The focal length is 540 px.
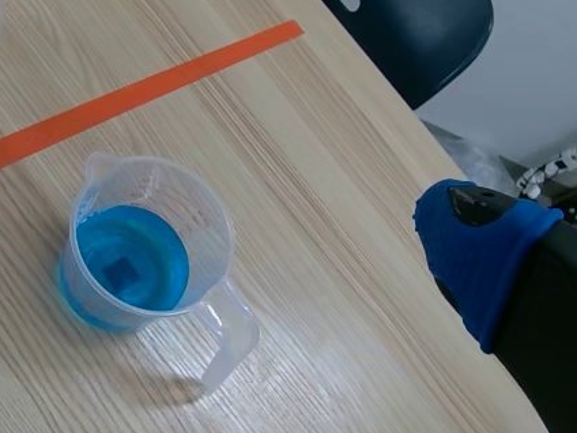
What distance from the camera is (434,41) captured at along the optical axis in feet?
2.231

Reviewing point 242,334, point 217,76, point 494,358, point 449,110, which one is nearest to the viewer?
point 242,334

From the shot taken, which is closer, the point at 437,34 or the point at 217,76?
the point at 217,76

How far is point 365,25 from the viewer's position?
73.2 cm

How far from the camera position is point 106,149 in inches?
15.30

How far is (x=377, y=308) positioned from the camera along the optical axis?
468mm

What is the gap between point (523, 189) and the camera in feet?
6.229

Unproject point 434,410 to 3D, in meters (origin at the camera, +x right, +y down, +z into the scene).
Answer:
(0.120, 0.160, 0.458)

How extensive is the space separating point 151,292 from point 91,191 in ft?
0.299

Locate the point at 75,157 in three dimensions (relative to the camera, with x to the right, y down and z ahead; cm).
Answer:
(-15.4, -4.3, 37.2)

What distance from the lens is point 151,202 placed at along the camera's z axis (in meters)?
0.336

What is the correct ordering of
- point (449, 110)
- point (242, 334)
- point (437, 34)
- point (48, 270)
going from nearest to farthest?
1. point (242, 334)
2. point (48, 270)
3. point (437, 34)
4. point (449, 110)

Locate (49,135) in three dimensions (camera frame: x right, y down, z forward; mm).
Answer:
(-171, -58, 368)

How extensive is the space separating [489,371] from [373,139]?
24.5 cm

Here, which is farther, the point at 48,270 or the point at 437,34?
the point at 437,34

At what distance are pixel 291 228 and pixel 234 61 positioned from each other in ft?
0.552

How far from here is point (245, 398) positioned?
374mm

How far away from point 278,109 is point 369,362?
0.237 meters

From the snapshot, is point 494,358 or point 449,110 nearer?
point 494,358

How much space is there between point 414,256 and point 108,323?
302 mm

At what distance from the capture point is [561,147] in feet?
5.934

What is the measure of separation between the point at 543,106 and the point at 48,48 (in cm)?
159.2

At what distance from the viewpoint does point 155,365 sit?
34.9cm
